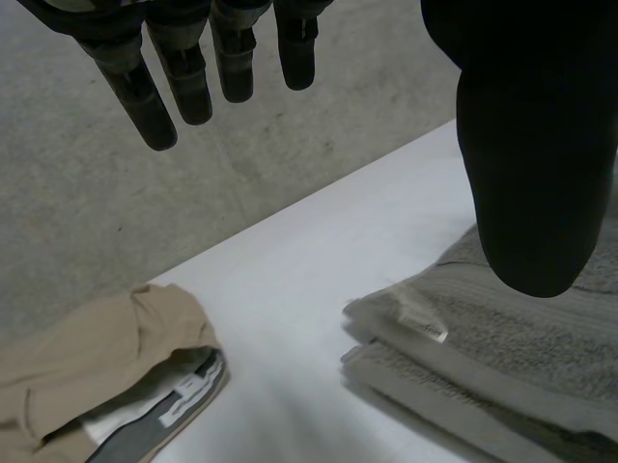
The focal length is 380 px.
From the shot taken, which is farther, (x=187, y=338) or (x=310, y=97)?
(x=310, y=97)

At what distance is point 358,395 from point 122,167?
532mm

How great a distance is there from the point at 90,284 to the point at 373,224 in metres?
0.463

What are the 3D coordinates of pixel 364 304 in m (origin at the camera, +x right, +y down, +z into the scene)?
(0.045, 0.057, 0.311)

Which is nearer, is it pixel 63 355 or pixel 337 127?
pixel 63 355

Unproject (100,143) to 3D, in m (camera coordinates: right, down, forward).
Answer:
(-0.326, -0.143, 0.588)

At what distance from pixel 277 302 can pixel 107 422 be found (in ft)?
0.600

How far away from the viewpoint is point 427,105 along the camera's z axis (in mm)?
897

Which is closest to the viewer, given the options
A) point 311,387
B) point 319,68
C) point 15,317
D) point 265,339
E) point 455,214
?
point 311,387

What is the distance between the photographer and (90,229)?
59.9cm

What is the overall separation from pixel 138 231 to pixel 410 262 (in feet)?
1.525

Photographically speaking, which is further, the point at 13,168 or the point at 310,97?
the point at 310,97

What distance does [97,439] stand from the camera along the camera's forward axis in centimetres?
28.9

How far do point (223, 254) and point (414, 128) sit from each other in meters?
0.547

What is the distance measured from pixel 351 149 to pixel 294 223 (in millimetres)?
262

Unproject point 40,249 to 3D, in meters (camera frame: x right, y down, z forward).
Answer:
(-0.410, 0.022, 0.571)

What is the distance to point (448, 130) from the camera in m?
0.846

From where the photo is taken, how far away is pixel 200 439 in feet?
0.878

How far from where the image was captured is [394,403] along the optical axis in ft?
0.794

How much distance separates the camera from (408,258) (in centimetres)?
39.2

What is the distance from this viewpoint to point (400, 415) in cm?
23.4

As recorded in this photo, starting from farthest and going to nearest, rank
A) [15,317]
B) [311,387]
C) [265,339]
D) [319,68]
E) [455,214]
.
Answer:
[319,68] → [15,317] → [455,214] → [265,339] → [311,387]

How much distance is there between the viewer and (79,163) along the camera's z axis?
22.74 inches
